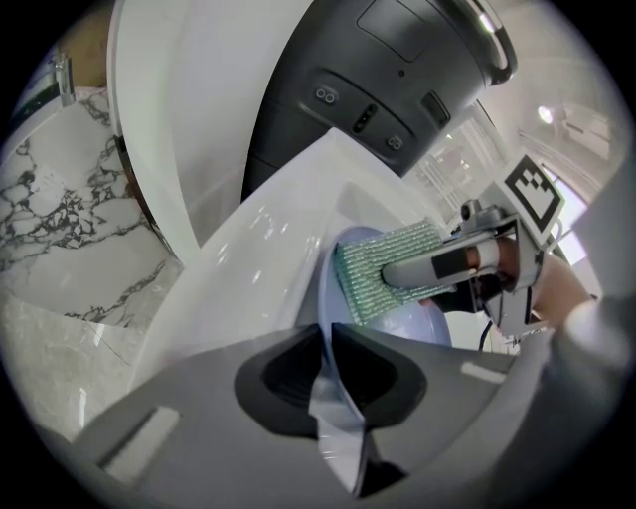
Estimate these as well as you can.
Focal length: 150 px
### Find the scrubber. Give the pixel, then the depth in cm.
(366,272), 14.2 cm

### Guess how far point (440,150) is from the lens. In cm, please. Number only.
47.8

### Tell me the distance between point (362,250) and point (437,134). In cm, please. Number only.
51.0

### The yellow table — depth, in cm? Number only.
not in view

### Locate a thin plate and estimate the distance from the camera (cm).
(411,320), 19.2 cm

